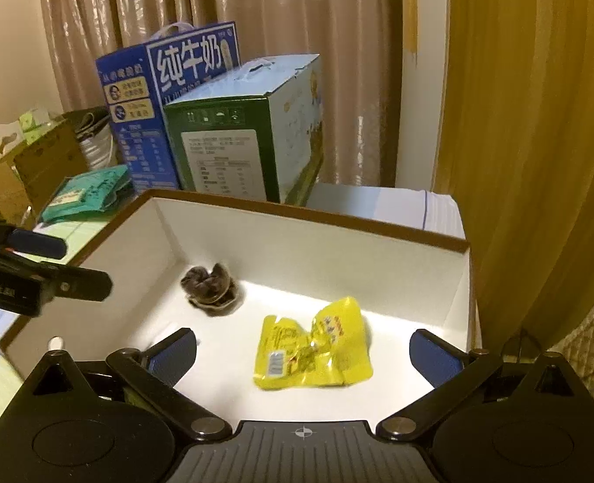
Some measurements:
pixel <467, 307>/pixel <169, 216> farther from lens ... pixel <169, 216>
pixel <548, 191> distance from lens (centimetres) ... 43.0
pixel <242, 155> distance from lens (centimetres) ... 34.2
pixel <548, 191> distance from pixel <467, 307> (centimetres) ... 40.5
